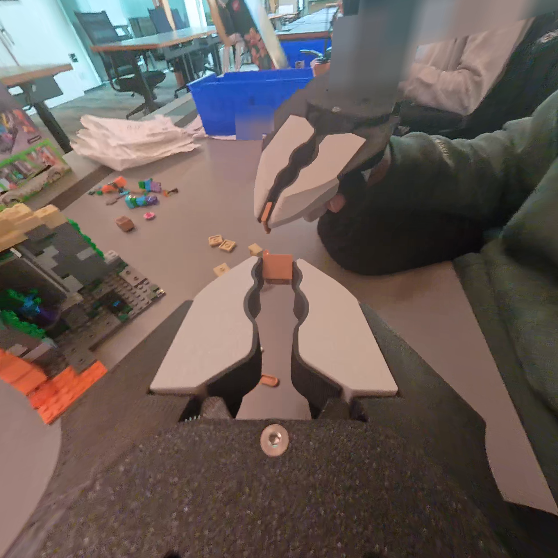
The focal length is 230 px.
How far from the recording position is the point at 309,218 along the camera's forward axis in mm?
190

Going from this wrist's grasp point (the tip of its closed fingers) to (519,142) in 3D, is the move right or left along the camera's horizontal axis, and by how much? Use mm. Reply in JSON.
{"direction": "right", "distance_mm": 243}

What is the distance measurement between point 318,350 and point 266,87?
60.0 cm

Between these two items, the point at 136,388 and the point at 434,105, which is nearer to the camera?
the point at 136,388

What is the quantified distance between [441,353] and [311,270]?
159 mm

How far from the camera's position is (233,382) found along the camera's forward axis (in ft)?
0.222

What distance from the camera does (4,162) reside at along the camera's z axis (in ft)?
1.261

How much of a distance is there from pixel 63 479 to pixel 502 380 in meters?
0.253

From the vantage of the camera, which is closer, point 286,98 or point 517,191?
point 517,191

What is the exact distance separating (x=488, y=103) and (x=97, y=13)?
158.83 inches

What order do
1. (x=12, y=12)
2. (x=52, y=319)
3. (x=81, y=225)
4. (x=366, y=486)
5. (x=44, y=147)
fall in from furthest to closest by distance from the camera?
(x=12, y=12)
(x=44, y=147)
(x=81, y=225)
(x=52, y=319)
(x=366, y=486)

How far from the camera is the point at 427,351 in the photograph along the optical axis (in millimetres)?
196

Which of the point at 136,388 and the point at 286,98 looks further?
the point at 286,98

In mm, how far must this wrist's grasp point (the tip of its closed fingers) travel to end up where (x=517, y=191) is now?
279

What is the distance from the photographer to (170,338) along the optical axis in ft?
0.252

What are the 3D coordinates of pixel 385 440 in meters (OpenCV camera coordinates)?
(0.022, 0.034, 0.049)

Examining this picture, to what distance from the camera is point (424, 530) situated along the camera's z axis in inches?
1.51

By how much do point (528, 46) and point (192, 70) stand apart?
3.940 meters

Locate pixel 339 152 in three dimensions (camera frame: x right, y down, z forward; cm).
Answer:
(4.3, -9.0, 16.5)

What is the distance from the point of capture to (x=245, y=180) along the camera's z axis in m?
0.418

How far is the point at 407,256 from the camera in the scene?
0.248 m

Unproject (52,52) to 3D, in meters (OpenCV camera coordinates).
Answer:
(-3.835, -3.840, 3.968)

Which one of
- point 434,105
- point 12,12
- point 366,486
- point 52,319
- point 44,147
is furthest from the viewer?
point 12,12

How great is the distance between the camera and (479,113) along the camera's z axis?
0.782 metres

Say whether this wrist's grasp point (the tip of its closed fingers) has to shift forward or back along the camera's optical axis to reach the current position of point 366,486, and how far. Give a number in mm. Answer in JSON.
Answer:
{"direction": "back", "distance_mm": 100}

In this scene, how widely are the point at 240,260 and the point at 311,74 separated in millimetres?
612

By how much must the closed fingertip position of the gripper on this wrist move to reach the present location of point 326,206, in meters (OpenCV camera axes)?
(0.041, -0.051, 0.052)
